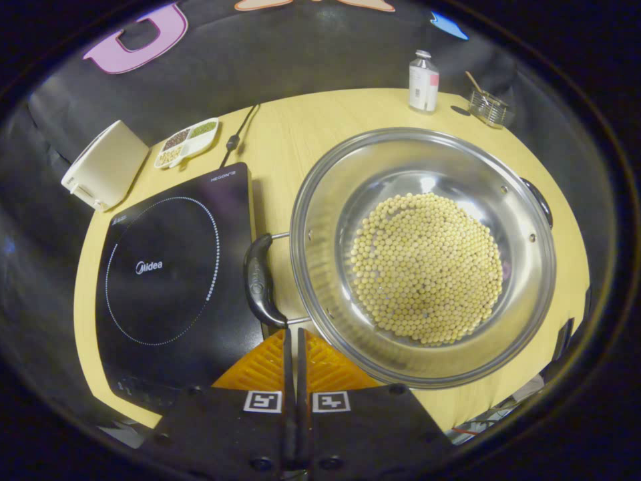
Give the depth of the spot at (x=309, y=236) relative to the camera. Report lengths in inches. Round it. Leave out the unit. 7
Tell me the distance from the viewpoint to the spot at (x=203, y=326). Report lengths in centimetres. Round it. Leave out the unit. 15
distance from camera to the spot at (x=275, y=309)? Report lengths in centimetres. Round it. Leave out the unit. 16
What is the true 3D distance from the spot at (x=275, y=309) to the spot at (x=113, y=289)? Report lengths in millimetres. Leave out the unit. 230
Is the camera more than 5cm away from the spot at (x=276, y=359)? yes
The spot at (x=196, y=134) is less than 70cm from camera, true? yes
